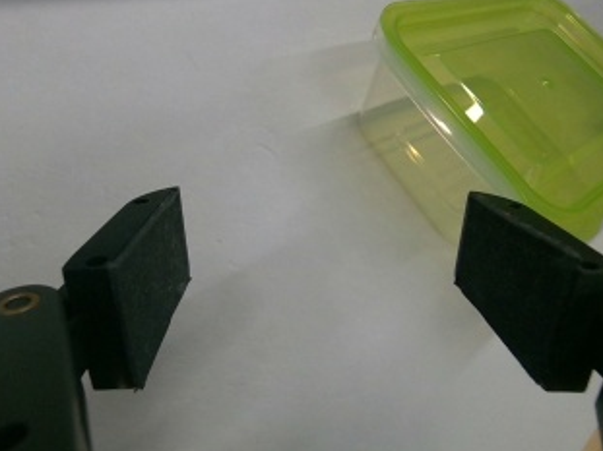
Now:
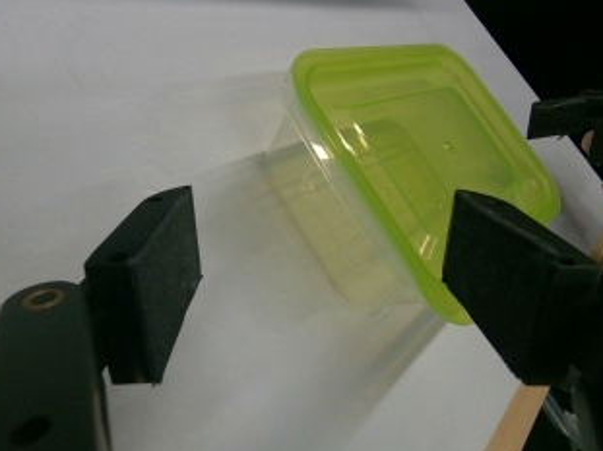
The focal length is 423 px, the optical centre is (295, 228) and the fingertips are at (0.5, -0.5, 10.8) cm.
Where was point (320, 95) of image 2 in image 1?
[411, 43]
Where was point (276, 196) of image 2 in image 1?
[372, 150]
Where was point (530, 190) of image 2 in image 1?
out of view
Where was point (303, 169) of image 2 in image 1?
[397, 125]
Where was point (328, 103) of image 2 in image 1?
[418, 51]
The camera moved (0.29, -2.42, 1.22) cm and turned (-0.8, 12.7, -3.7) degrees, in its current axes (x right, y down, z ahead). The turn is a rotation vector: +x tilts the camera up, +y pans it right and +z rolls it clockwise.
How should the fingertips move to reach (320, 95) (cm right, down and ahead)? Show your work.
Match in image 1: (411, 43)
Lens distortion: small
Corrected for the turn = (411, 43) rotated by (0.8, -12.7, 3.7) degrees = (326, 48)
Parallax in y = 48 - 95 = -47 px
Pixels from centre = 48 - 228 = -180 px
Depth = (focal length × move down - pixels from centre × move ahead) / parallax = (423 × (-2.42) - (-180) × 1.22) / (-47) = (-1023.66 - (-219.6)) / (-47) = -804.06 / (-47) = 17.1 cm
Right of the camera = (x - centre x) × depth / focal length = (320 - 295) × 17.1 / 423 = 1.0 cm
Down from the camera = (y - centre y) × depth / focal length = (95 - 228) × 17.1 / 423 = -5.4 cm
From the fingertips = (right, down, depth) - fingertips = (1.0, -5.4, 17.1) - (0.5, -0.5, 10.8) = (0.5, -4.9, 6.3) cm
If I closed now, would that point be between the fingertips? no
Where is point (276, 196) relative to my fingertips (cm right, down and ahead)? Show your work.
Match in image 1: (372, 150)
Lens distortion: small
Corrected for the turn = (372, 150) rotated by (0.8, -12.7, 3.7) degrees = (283, 147)
Parallax in y = 147 - 196 = -49 px
Pixels from centre = 147 - 228 = -81 px
Depth = (focal length × move down - pixels from centre × move ahead) / parallax = (423 × (-2.42) - (-81) × 1.22) / (-49) = (-1023.66 - (-98.82)) / (-49) = -924.84 / (-49) = 18.9 cm
Right of the camera = (x - centre x) × depth / focal length = (276 - 295) × 18.9 / 423 = -0.8 cm
Down from the camera = (y - centre y) × depth / focal length = (196 - 228) × 18.9 / 423 = -1.4 cm
From the fingertips = (right, down, depth) - fingertips = (-0.8, -1.4, 18.9) - (0.5, -0.5, 10.8) = (-1.3, -0.9, 8.1) cm
If I closed now, would that point be between the fingertips? no
